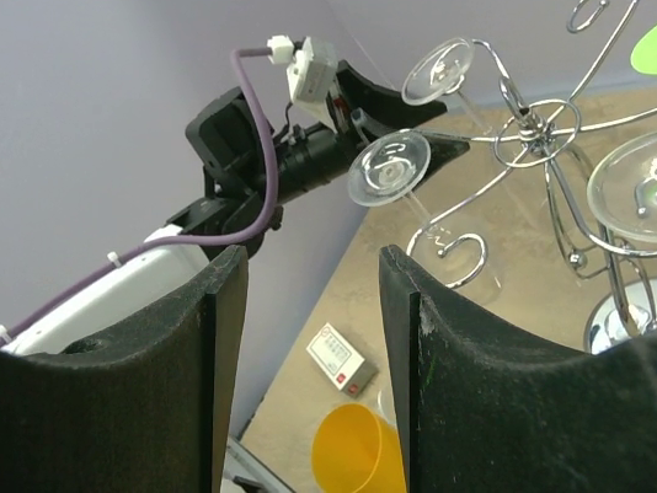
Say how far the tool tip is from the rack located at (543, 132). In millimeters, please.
224 millimeters away.

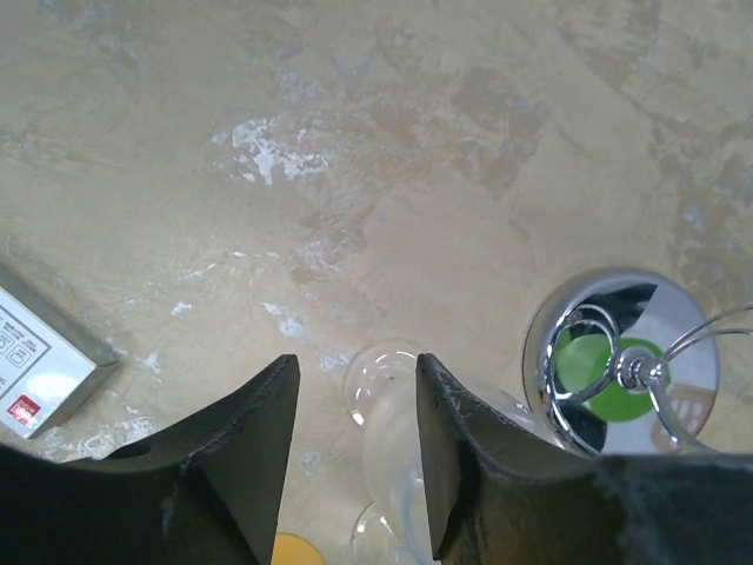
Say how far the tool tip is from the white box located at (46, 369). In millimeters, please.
213 millimeters away.

